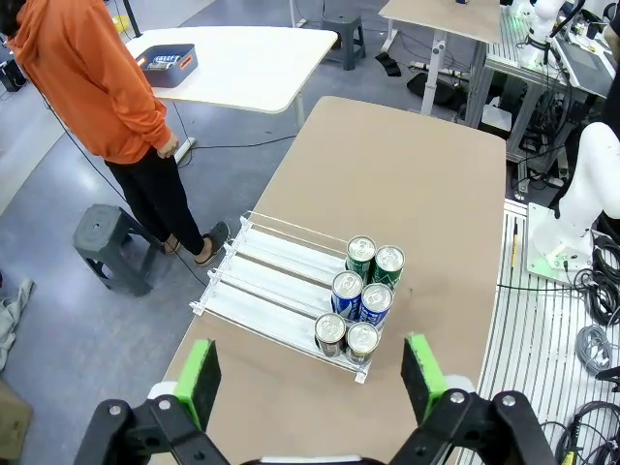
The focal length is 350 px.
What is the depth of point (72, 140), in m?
2.533
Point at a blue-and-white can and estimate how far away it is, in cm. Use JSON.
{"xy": [347, 285], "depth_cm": 57.0}
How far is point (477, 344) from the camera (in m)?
0.631
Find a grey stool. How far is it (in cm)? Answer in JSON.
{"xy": [107, 227], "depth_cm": 144.8}
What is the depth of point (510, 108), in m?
1.961
